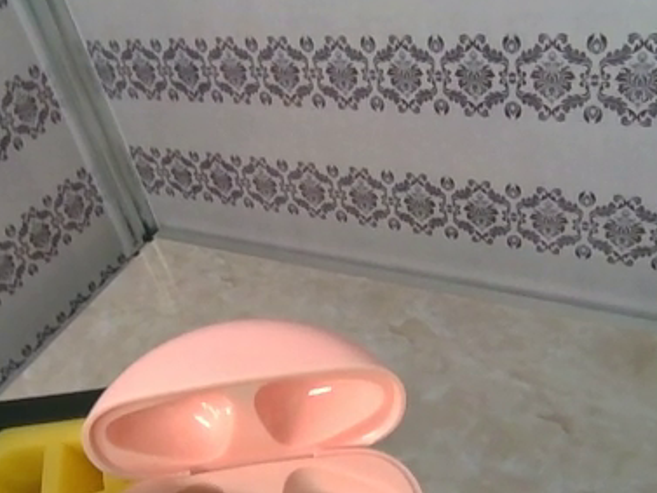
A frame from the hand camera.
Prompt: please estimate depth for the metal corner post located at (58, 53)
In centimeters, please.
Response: Its depth is about 74.2 centimeters.

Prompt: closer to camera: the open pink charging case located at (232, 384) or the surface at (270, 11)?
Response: The open pink charging case located at (232, 384), it seems.

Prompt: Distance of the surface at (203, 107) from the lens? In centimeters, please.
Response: Maybe 72.7 centimeters.

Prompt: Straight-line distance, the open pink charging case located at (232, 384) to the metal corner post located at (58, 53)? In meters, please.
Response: It comes to 0.744 meters.

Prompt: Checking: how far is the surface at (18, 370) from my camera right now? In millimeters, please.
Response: About 769 millimeters.

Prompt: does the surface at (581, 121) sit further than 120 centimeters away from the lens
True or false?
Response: false

